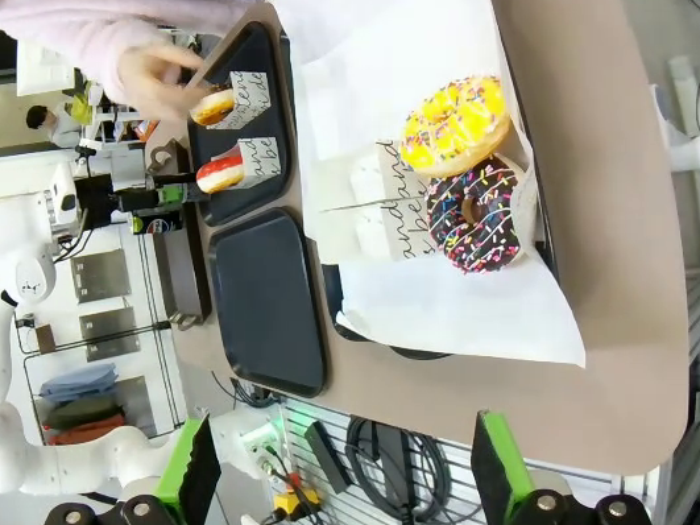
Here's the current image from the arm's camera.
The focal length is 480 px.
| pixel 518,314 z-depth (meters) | 0.329 |
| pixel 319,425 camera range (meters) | 0.828 |
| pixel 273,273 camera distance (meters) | 0.652 |
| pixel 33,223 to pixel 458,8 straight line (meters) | 0.652 |
